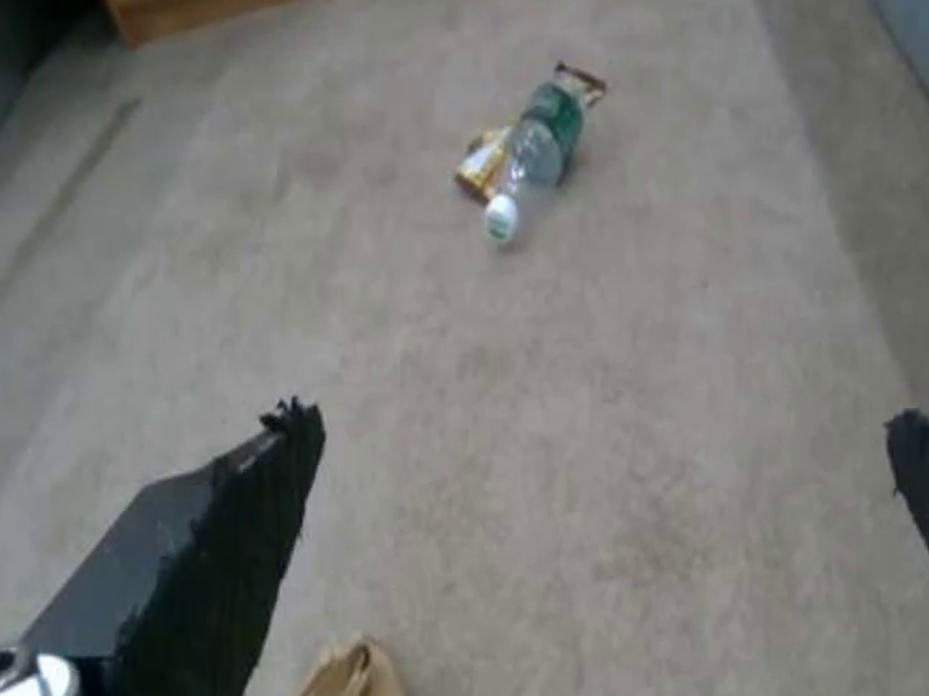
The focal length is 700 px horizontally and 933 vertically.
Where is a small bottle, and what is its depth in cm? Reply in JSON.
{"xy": [544, 140], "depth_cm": 69.3}
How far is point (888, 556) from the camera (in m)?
0.430
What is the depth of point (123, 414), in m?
0.666
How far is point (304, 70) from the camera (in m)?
1.049
